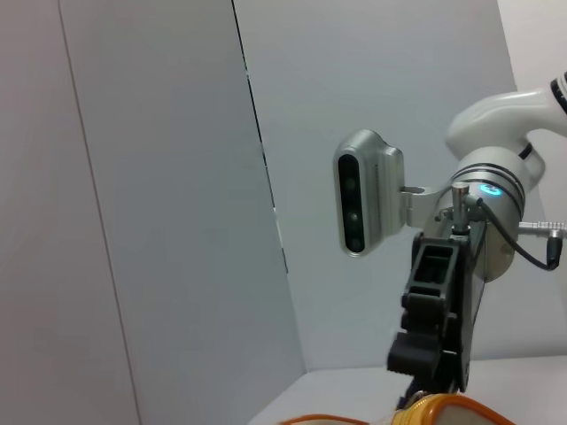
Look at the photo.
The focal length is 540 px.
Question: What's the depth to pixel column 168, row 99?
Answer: Approx. 720 mm.

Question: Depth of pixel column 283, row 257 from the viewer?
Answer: Approx. 927 mm.

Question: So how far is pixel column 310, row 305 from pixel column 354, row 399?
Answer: Approx. 206 mm.

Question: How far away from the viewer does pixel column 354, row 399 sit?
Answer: Approx. 735 mm.

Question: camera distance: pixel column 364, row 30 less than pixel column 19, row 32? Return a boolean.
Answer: False

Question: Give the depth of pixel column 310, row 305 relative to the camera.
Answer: Approx. 910 mm.

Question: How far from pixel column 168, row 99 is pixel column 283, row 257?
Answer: Approx. 344 mm.

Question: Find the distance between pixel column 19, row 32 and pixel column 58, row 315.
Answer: Approx. 274 mm.

